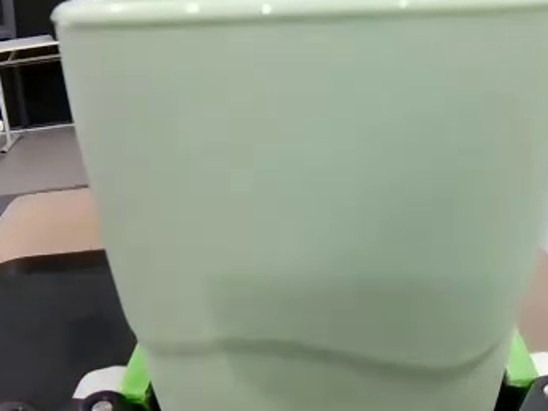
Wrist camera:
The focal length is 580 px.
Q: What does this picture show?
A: A smooth, glossy cup-like object fills most of the view, with parts of a gripper at the bottom edges and a room with a table partly visible behind it.
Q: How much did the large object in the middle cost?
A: The photo doesn't show its price, so I can't tell.
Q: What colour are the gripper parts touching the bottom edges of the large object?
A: They are mostly bright green.
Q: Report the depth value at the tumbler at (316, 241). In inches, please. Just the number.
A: 3
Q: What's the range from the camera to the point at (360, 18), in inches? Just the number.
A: 2
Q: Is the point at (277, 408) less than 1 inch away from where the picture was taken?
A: No
